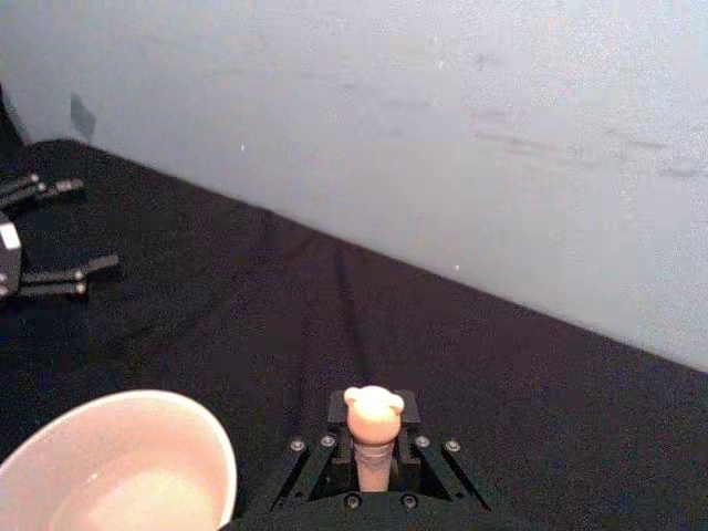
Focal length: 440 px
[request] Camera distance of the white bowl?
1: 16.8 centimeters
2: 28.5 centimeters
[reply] 2
